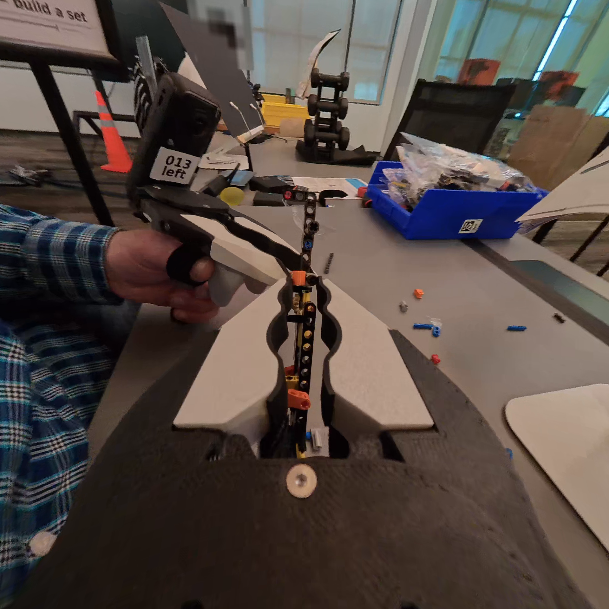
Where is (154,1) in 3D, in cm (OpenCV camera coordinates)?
(-140.2, -284.2, 239.6)

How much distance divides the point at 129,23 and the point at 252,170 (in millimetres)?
2991

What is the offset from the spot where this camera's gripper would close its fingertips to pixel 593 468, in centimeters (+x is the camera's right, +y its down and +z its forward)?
(23.4, 14.8, 5.5)

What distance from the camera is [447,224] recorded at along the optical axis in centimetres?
50.9

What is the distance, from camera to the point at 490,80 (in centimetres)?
408.9

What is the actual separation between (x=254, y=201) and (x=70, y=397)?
20.58 inches

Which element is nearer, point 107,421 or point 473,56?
point 107,421

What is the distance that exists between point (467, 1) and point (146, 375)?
6091mm

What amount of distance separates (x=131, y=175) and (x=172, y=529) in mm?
268

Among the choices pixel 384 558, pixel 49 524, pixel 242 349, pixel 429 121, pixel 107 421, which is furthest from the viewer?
pixel 429 121

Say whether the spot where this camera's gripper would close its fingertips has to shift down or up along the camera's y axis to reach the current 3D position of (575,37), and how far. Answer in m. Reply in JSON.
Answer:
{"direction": "up", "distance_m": 4.018}

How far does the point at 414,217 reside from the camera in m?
0.481

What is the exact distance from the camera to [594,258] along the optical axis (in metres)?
2.177

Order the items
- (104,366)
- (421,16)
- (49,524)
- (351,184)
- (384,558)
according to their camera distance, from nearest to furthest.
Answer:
(384,558) → (49,524) → (104,366) → (351,184) → (421,16)

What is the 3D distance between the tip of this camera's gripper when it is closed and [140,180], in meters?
0.180

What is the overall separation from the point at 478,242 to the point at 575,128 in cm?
316.1

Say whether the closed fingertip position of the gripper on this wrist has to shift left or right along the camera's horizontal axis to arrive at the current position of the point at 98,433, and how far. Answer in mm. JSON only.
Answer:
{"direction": "left", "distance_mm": 161}

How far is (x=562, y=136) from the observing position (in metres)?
2.453

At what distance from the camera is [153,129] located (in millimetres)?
195

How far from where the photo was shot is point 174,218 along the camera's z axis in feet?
0.597

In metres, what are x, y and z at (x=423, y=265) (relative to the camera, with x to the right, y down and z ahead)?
(0.208, -0.068, 0.448)

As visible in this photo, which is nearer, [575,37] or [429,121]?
[429,121]

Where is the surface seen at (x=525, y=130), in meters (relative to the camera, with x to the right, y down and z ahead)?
(2.495, -1.965, 2.881)

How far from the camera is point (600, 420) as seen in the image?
0.241 meters

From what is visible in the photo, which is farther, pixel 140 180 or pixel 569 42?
pixel 569 42

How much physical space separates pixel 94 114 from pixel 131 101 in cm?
96.7

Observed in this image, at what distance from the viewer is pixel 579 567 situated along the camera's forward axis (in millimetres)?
164
